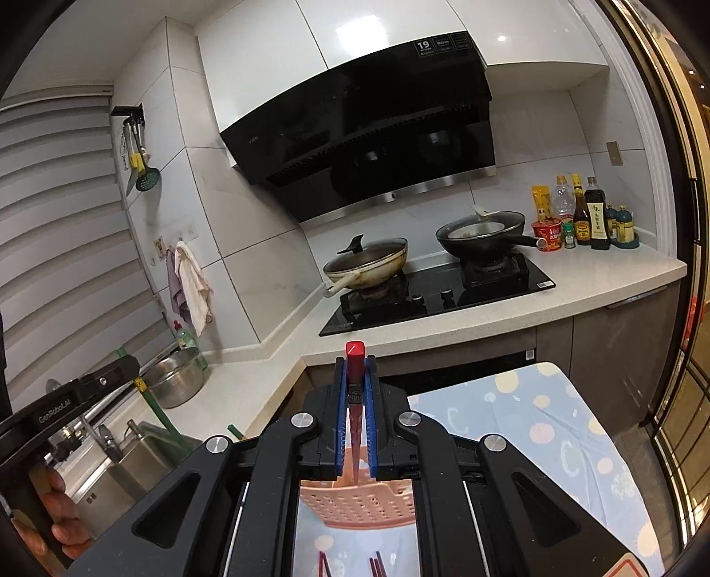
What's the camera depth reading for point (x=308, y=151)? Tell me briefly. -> Approximately 814 millimeters.
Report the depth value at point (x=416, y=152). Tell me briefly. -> That's 901 millimeters.
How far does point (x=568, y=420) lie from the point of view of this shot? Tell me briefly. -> 338 millimeters or so.
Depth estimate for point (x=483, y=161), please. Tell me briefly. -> Somewhere near 887 millimeters.
